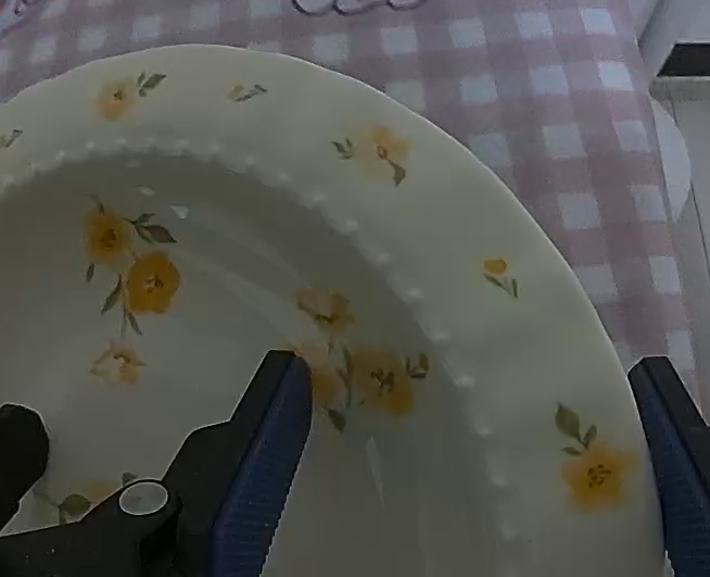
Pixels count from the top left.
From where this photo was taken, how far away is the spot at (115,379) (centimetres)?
About 14.8 centimetres.
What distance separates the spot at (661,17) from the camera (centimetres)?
Approximately 62.0 centimetres.
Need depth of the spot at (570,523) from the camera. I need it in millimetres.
Looks like 92 millimetres.
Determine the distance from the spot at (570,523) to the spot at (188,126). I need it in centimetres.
Just about 9.9 centimetres.
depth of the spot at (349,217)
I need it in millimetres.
Its depth is about 114 millimetres.
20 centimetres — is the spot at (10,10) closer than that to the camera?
No
